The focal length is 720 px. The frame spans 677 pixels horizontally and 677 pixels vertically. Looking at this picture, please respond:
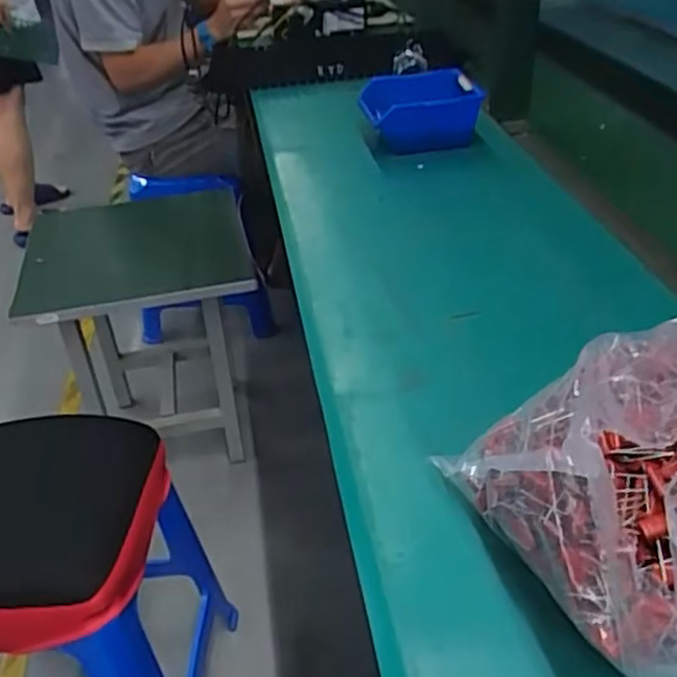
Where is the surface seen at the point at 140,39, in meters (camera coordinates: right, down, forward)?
(-0.382, -0.577, 1.389)

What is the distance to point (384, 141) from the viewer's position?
86.9cm

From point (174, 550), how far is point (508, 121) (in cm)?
80.6

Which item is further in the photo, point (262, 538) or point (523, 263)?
point (262, 538)

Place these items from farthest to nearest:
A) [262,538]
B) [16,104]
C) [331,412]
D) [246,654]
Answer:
[16,104], [262,538], [246,654], [331,412]

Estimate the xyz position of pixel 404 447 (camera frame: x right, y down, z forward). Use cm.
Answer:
(4.3, 7.1, 46.9)

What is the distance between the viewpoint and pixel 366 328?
0.577m

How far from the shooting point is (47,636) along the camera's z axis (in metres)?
0.750

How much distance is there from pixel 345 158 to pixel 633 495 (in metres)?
0.622

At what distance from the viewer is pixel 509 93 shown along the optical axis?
36.45 inches

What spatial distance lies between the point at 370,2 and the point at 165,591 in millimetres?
1136

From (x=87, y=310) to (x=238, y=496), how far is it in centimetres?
50.8

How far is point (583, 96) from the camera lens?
92.0 centimetres

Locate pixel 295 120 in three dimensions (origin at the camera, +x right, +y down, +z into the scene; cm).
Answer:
(-6.0, -30.3, 100.1)

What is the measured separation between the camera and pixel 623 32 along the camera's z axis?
1.357 m

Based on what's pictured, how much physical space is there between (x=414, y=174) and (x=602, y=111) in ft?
0.900

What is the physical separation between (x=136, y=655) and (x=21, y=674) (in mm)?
448

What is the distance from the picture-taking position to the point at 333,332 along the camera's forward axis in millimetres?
568

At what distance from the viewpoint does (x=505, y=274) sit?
63.1 cm

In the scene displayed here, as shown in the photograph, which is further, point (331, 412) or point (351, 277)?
point (351, 277)

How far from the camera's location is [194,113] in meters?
1.538

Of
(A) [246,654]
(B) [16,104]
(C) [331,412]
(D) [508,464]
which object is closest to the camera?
(D) [508,464]

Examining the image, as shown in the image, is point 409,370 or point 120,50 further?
point 120,50
